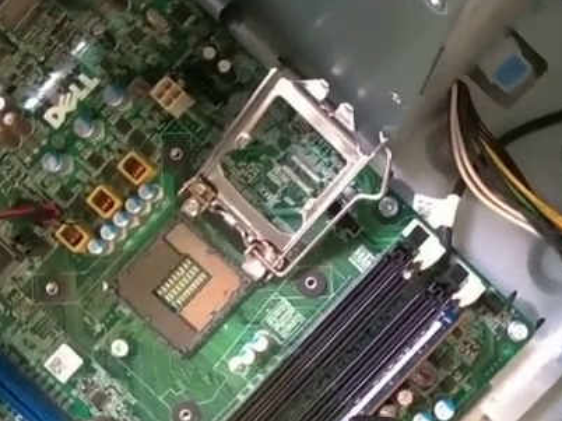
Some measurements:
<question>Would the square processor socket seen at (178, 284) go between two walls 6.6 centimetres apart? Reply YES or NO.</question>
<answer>YES</answer>
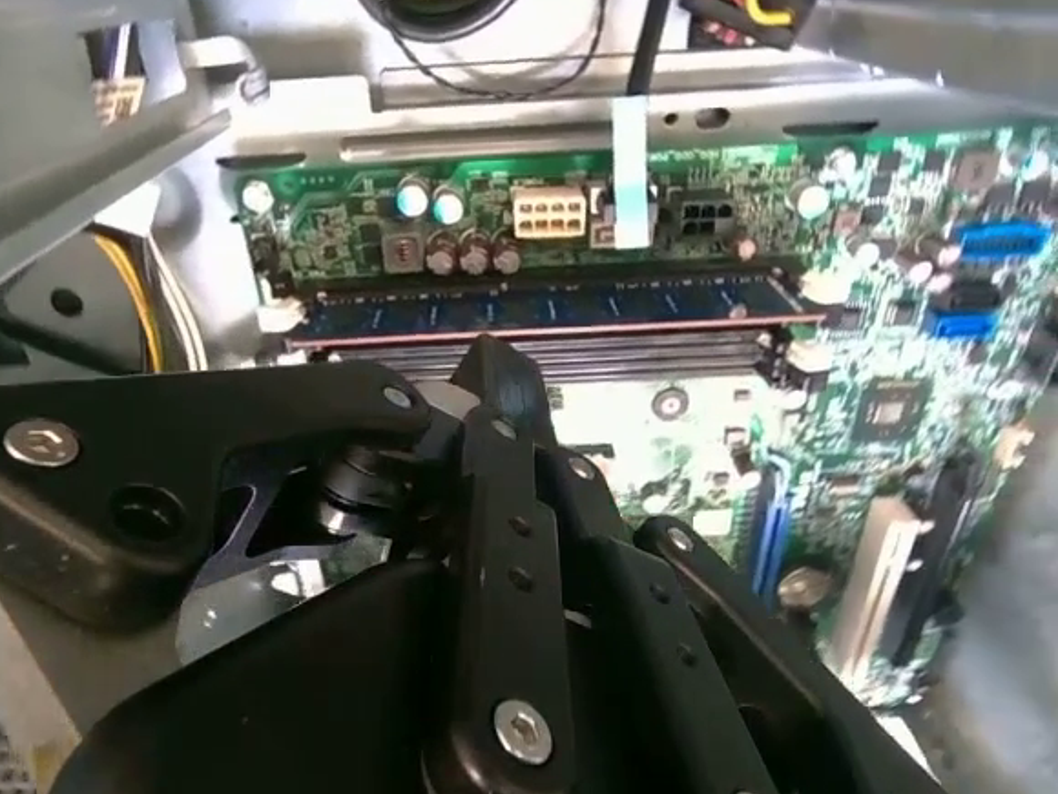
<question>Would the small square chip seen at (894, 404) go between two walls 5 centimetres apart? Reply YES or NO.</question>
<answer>YES</answer>
